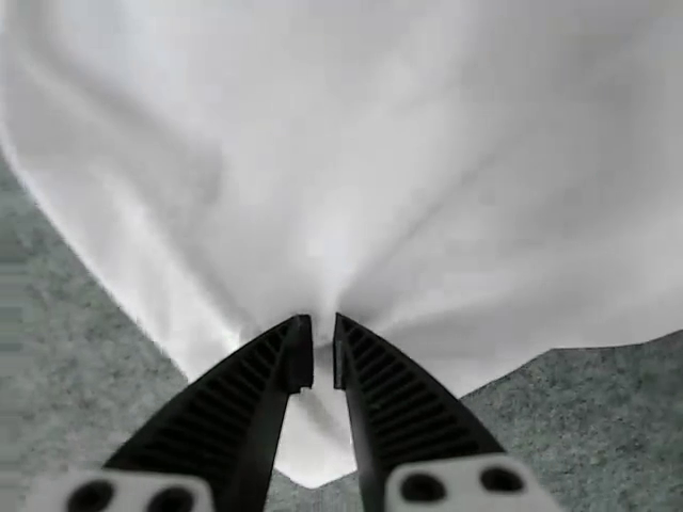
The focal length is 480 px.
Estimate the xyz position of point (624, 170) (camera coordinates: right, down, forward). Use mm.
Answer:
(74, -20, 122)

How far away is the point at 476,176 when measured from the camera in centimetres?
11.9

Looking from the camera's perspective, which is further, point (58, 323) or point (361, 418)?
point (58, 323)

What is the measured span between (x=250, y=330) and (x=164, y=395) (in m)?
0.035

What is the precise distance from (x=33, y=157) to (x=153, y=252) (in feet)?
0.108

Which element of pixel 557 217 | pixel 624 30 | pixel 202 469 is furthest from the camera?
pixel 557 217

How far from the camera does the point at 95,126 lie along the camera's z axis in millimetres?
108

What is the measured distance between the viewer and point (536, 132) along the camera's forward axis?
117mm

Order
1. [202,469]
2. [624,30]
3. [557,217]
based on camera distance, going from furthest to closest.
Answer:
[557,217] → [624,30] → [202,469]

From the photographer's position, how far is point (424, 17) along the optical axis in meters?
0.101

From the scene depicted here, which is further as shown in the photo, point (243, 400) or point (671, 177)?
point (671, 177)

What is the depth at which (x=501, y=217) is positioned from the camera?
0.124m

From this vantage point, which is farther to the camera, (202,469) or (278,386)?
(278,386)

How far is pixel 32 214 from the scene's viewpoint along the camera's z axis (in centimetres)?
11.4

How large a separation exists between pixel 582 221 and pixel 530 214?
14mm

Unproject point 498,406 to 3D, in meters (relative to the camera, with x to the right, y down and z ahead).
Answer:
(0.054, 0.050, 0.156)

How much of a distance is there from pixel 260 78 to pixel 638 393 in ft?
0.497

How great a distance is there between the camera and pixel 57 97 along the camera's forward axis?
0.103m

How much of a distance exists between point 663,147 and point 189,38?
4.44 inches

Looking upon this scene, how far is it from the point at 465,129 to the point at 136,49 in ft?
0.242

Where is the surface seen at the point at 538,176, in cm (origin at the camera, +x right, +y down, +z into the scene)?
(5.2, -1.8, 12.1)

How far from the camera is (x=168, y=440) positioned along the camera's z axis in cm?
8.5

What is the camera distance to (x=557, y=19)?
103mm
